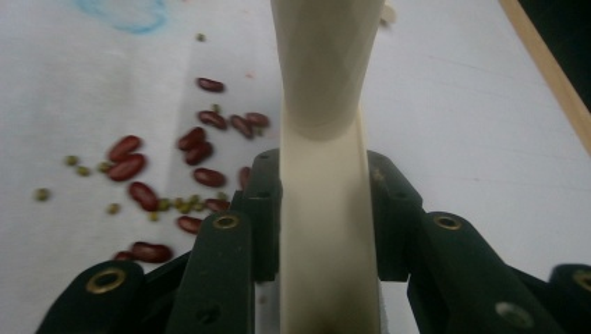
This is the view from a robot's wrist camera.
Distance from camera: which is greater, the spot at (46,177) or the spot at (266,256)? spot at (46,177)
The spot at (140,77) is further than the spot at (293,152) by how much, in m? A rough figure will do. 0.07
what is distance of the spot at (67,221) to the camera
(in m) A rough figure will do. 0.12
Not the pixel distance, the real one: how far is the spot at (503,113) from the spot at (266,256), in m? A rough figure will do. 0.27
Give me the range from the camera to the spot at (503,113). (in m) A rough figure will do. 0.26
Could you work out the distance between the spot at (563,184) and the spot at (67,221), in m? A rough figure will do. 0.33
